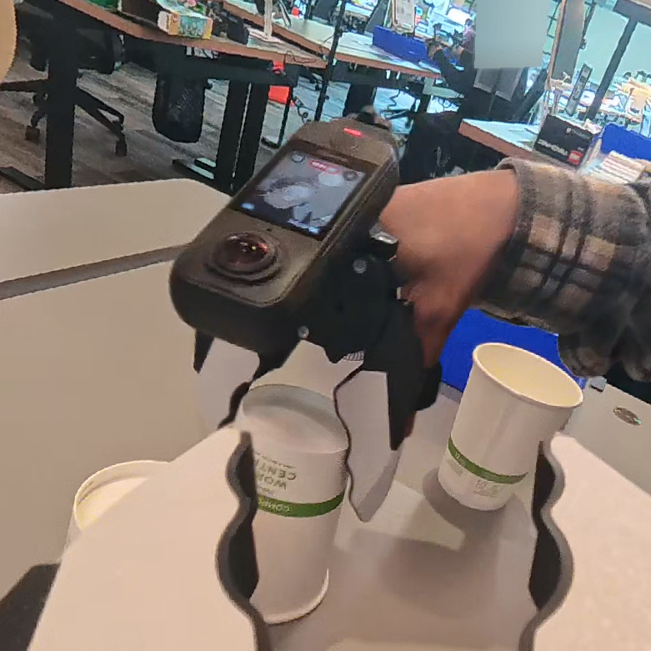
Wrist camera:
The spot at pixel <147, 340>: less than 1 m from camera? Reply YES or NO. YES
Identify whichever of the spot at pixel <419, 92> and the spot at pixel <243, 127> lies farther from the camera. spot at pixel <419, 92>
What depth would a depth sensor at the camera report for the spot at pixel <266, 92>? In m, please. 3.79
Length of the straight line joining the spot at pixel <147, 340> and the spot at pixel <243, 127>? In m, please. 3.23
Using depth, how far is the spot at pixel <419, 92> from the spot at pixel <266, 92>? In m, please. 1.43
